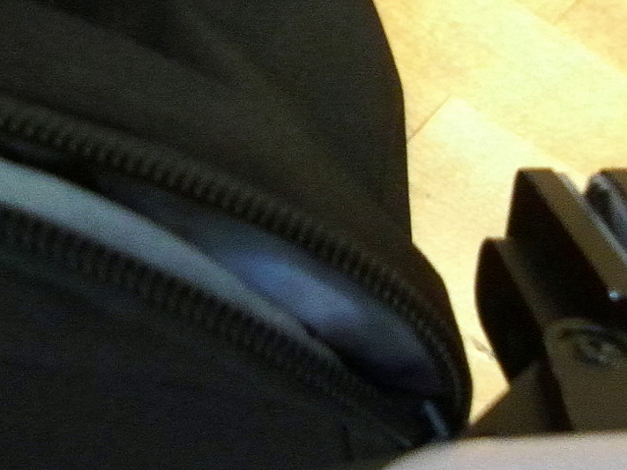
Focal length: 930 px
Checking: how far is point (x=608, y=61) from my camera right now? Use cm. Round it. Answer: 23
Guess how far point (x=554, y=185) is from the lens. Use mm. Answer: 150
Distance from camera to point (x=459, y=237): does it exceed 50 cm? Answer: No.
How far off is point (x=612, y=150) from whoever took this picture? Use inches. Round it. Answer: 10
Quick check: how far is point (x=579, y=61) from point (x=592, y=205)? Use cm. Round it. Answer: 9
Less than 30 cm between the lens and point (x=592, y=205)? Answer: Yes.
